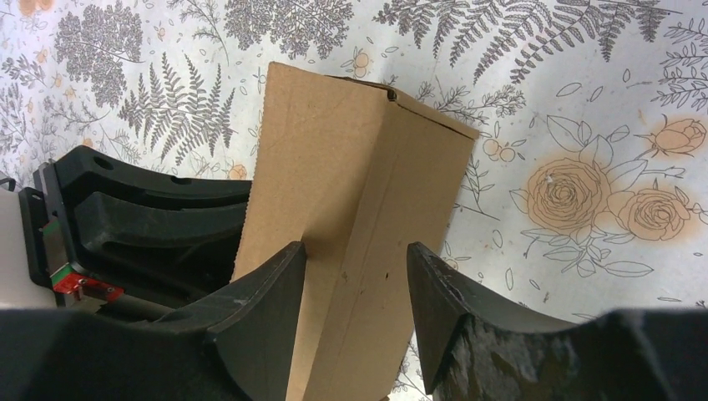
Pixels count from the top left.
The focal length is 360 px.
the spot at pixel (x=624, y=103) distance to camera (mm) = 185
distance from camera to the spot at pixel (x=228, y=44) (mm) = 298
camera range to the spot at pixel (x=208, y=212) (mm) = 158
